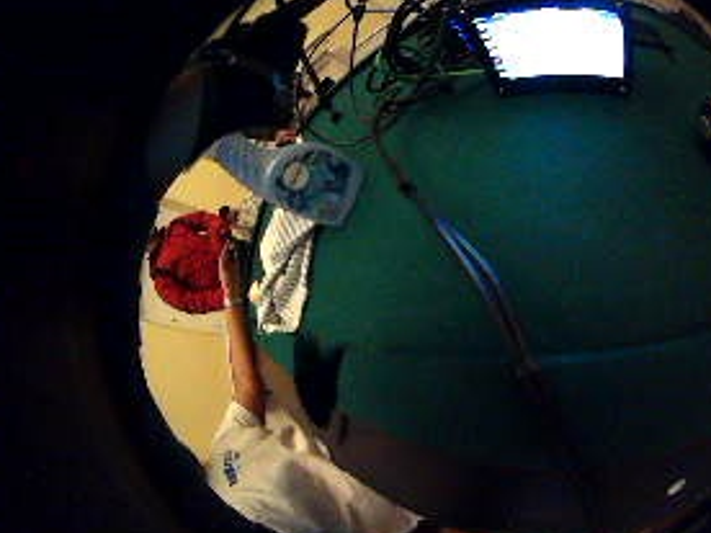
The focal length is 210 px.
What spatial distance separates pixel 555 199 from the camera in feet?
0.285

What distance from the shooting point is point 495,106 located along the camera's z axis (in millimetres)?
133

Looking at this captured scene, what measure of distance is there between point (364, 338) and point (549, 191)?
207 mm

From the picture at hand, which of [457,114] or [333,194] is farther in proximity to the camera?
[333,194]

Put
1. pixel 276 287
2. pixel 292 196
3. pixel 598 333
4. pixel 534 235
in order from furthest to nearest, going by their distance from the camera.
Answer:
1. pixel 276 287
2. pixel 292 196
3. pixel 534 235
4. pixel 598 333

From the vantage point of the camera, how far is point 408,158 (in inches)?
8.29

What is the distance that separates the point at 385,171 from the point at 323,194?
80 millimetres

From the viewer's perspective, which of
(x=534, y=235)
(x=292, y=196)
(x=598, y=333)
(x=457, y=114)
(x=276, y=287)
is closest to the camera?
(x=598, y=333)

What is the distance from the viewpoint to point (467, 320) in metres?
0.125

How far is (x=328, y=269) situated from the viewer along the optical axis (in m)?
0.289

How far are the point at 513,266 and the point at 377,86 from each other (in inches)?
19.74

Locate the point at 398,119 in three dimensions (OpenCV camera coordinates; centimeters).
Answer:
(4.0, -20.6, 25.1)

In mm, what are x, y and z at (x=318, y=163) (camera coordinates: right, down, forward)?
(-53, -117, 236)

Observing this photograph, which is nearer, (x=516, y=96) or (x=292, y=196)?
(x=516, y=96)

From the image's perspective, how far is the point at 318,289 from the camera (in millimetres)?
304

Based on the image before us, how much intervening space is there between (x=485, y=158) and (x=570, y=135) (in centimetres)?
7.7

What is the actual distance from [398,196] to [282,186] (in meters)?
0.131

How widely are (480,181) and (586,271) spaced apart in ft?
0.350

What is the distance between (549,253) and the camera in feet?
0.284

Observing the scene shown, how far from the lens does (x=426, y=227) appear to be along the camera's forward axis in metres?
0.170

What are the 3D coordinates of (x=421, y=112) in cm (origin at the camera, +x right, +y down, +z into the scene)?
(6.3, -19.8, 21.6)

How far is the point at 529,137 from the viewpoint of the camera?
10.5 centimetres

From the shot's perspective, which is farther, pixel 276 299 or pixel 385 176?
pixel 276 299
